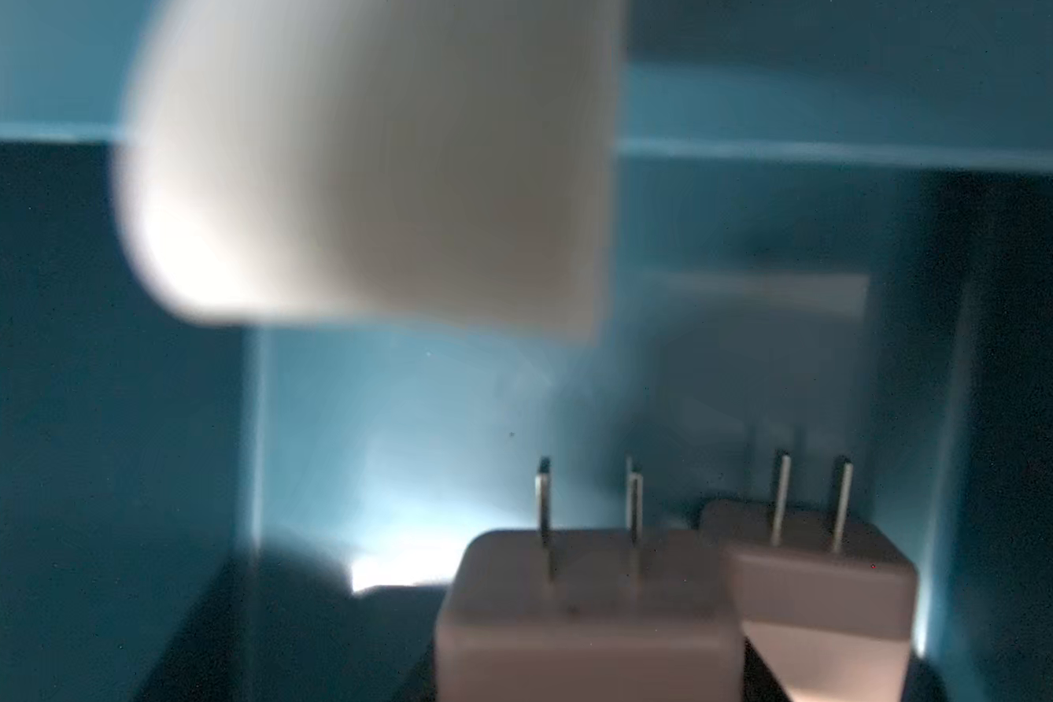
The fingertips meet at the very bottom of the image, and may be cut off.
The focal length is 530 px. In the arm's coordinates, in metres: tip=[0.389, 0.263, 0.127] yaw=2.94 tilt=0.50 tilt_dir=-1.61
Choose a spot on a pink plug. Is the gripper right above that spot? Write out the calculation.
Pink plug: at (580, 629)
Spot straight below the gripper: (601, 661)
Error right in the image ≈ 0.000 m
Error up in the image ≈ 0.016 m
Image right, in the arm's axes = (cos(yaw), sin(yaw)) = (cos(2.94), sin(2.94)) = (-0.980, 0.200)
Image up, in the arm's axes = (-sin(yaw), cos(yaw)) = (-0.200, -0.980)
Move = error right × image right + error up × image up = 0.000 × (-0.980, 0.200) + 0.016 × (-0.200, -0.980) = (-0.003, -0.016) m
New position = tip + move = (0.389, 0.263) + (-0.003, -0.016) = (0.386, 0.247) m
Length of the move = √((-0.003)² + (-0.016)²) = 0.016 m
Lined up (within 0.02 m)? 0.016 < 0.02, so yes
